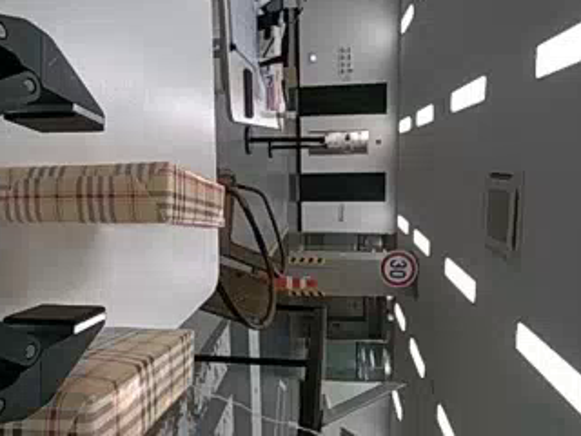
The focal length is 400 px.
Quick one: depth of the point at (x=494, y=204)?
A: 4.21m
B: 5.90m
C: 3.01m

A

How far from the camera would you say the point at (x=520, y=382) is?
A: 0.99m
B: 1.93m
C: 7.37m
D: 3.78m

D

What's the depth to the point at (x=120, y=284)?
A: 0.71m
B: 0.37m

B

Compare the depth of the point at (x=463, y=200) and the point at (x=507, y=108). Which is farther?
A: the point at (x=463, y=200)
B: the point at (x=507, y=108)

A

Identify whichever of the point at (x=238, y=280) and the point at (x=563, y=182) lies farther from the camera.
A: the point at (x=238, y=280)
B: the point at (x=563, y=182)

B

Q: distance between the point at (x=520, y=382) and the point at (x=507, y=108)?
A: 3.71m
B: 5.21m
C: 7.30m
D: 2.65m

D

